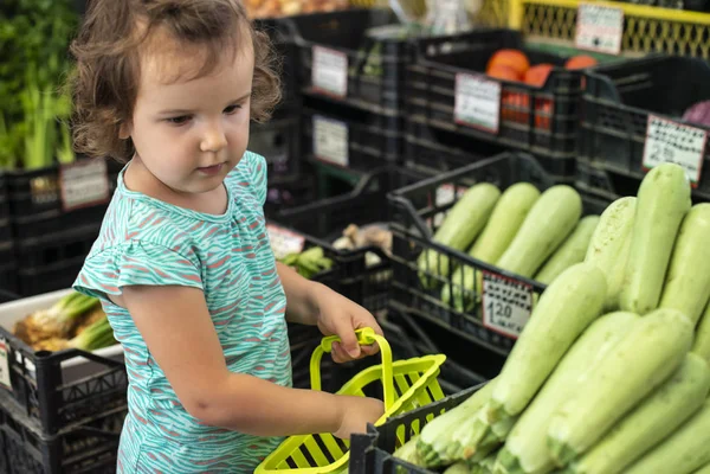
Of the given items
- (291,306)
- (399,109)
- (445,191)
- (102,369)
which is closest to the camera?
(291,306)

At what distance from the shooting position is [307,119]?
11.8 feet

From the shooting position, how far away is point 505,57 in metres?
2.96

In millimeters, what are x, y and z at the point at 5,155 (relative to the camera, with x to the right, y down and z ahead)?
(-1268, -294, 3381)

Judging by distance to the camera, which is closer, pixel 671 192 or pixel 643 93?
pixel 671 192

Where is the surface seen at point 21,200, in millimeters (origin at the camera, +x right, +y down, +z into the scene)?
(-1082, -117, 3027)

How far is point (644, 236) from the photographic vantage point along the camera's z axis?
137cm

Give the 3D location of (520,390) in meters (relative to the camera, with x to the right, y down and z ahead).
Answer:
(0.21, 0.20, 1.19)

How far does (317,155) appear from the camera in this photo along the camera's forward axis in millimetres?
3584

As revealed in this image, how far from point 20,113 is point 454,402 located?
2.75 meters

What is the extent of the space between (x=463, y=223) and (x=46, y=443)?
1115 millimetres

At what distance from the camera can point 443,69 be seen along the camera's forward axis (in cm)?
282

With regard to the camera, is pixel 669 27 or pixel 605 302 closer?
pixel 605 302

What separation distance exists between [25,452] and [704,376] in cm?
151

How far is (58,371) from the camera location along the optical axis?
1.91 meters

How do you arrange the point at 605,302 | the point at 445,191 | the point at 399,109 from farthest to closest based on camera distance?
the point at 399,109
the point at 445,191
the point at 605,302

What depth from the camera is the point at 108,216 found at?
1.46 metres

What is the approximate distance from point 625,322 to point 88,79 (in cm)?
85

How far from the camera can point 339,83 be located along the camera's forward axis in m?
3.30

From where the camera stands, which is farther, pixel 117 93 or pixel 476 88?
pixel 476 88

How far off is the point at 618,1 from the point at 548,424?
2095mm

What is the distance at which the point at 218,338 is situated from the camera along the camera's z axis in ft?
4.62

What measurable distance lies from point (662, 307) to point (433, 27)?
7.43 feet
